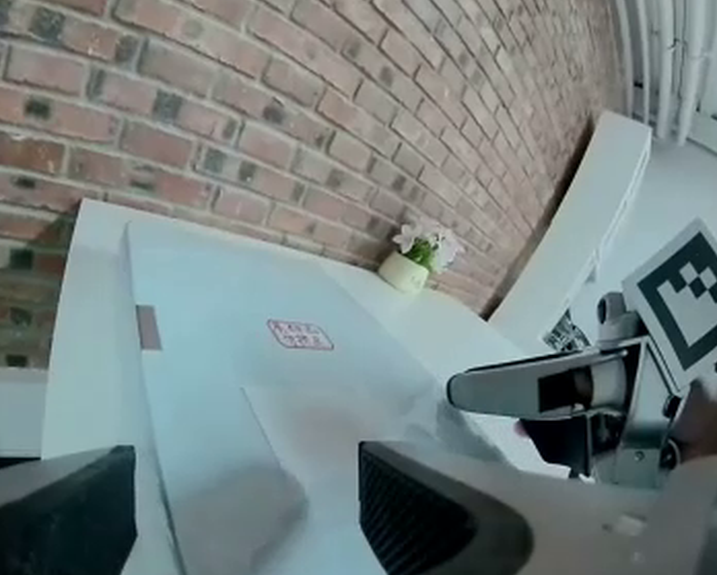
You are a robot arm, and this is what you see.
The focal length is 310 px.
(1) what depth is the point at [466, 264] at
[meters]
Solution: approx. 1.274 meters
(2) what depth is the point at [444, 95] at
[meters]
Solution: approx. 0.714 meters
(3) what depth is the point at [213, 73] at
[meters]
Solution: approx. 0.372 meters
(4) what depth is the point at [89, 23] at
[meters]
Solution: approx. 0.222 meters
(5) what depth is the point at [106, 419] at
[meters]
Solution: approx. 0.123 meters
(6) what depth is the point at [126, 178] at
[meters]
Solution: approx. 0.361 meters
